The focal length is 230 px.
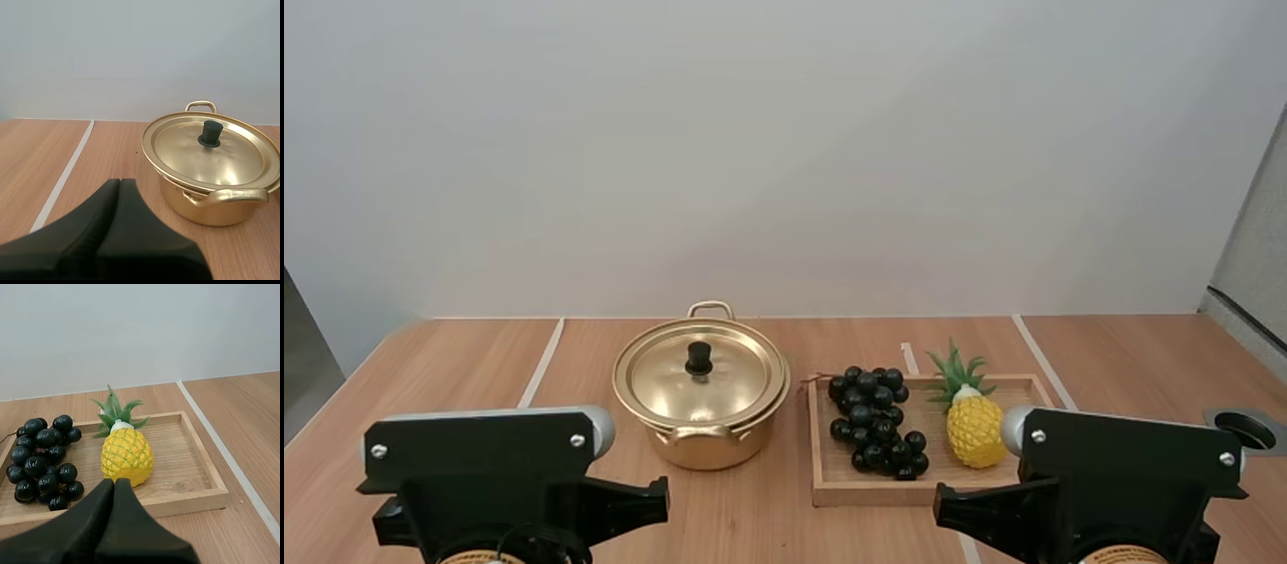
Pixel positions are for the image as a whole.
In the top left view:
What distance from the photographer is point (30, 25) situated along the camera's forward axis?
0.408m

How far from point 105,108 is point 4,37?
22.5cm

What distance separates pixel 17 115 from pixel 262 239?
0.520 meters

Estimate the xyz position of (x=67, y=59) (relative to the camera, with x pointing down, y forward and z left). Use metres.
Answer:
(-0.154, 0.436, 0.137)

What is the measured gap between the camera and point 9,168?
366 millimetres

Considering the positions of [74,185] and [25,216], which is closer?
[25,216]

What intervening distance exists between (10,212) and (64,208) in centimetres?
6.6

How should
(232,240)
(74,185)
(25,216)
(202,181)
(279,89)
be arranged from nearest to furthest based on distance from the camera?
(202,181), (232,240), (25,216), (74,185), (279,89)

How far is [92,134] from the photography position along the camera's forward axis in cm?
45.7

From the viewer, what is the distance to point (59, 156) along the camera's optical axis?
0.394 meters

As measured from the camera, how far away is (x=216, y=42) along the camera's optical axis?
39.9 centimetres

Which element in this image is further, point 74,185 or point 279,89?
point 279,89

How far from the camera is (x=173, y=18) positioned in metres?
0.383

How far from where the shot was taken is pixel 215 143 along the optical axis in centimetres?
27.3

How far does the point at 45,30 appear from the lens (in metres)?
0.411

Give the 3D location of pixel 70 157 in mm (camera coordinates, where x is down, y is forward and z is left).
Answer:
(30, 390, 118)

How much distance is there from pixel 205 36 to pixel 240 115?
0.593 feet

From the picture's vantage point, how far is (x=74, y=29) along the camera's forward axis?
1.332 feet

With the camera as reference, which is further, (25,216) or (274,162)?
(25,216)

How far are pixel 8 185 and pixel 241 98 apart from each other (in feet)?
1.437

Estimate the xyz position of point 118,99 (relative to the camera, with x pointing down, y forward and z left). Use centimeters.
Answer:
(-8.4, 47.5, 4.4)

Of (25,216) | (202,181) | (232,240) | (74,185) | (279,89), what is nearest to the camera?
(202,181)

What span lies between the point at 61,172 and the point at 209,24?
348 millimetres
